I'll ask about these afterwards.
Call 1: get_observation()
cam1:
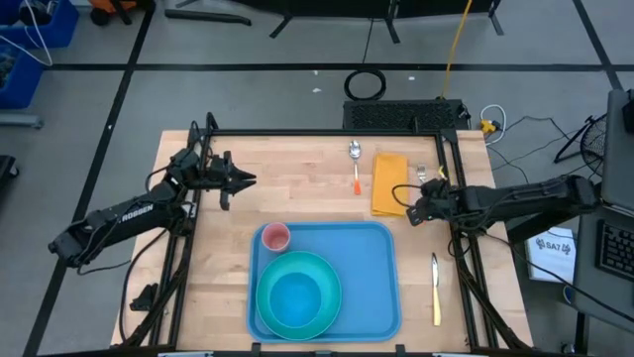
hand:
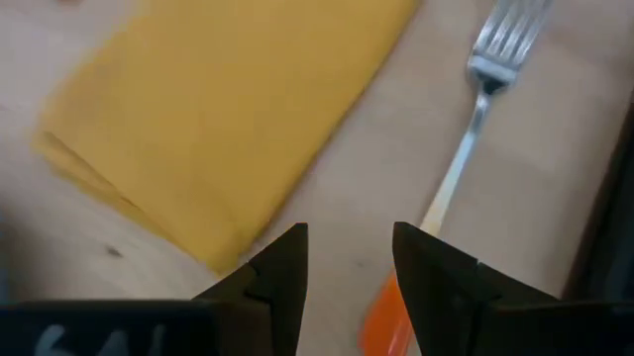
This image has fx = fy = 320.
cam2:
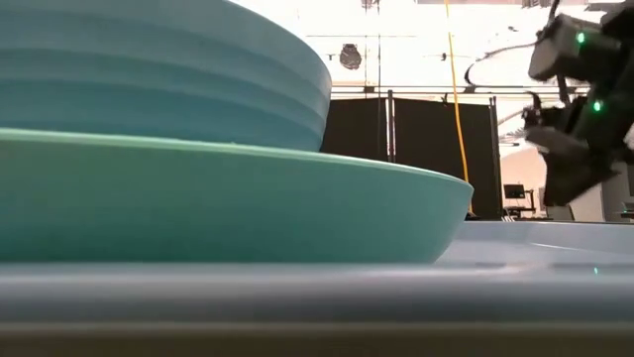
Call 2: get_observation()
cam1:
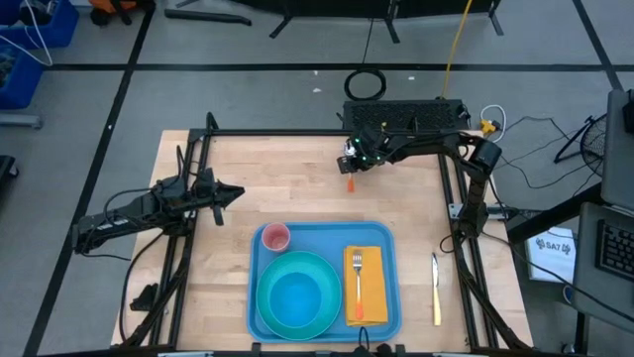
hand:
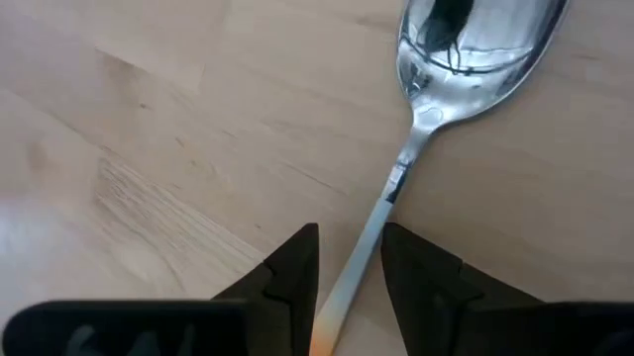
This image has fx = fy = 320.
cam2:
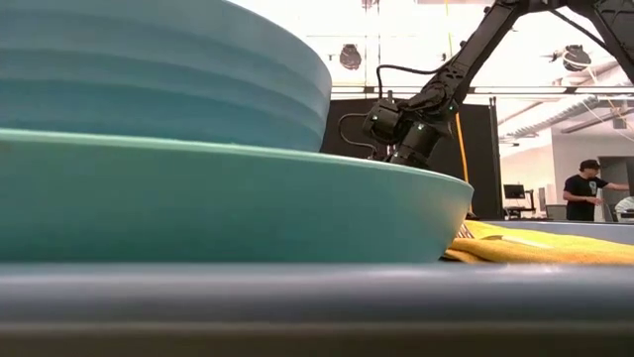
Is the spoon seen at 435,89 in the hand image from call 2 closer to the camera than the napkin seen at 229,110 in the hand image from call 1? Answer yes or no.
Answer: Yes.
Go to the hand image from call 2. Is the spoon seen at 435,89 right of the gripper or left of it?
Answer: Right.
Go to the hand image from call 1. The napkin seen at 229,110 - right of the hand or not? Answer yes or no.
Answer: No.
